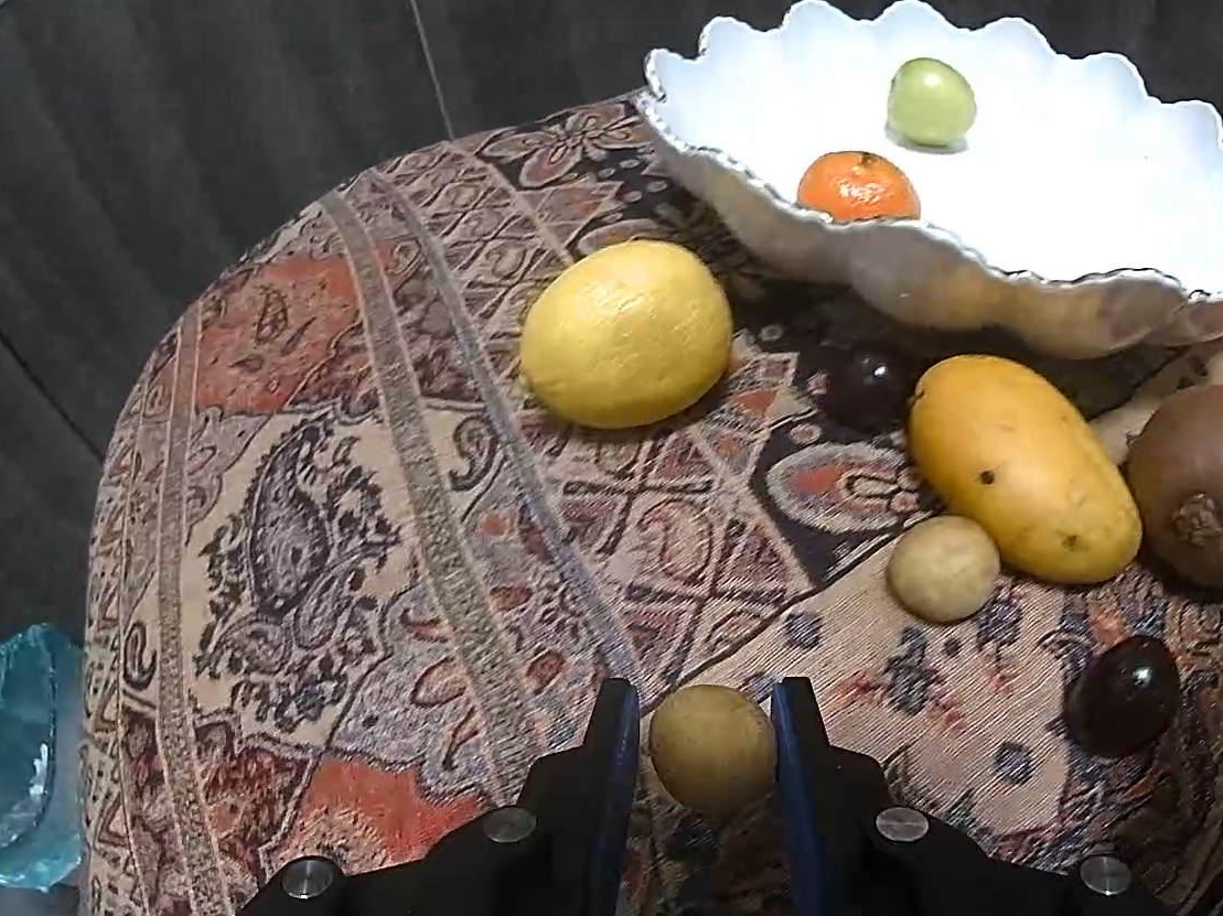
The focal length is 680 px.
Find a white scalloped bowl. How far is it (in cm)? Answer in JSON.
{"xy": [1094, 217], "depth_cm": 26.2}
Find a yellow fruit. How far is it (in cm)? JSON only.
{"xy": [629, 336], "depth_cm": 17.5}
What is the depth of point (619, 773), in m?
0.094
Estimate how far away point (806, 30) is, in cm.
29.3
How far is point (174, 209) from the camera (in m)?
0.334
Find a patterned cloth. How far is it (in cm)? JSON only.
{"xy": [371, 585], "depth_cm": 17.9}
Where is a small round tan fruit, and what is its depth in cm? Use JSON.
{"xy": [714, 754], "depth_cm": 10.4}
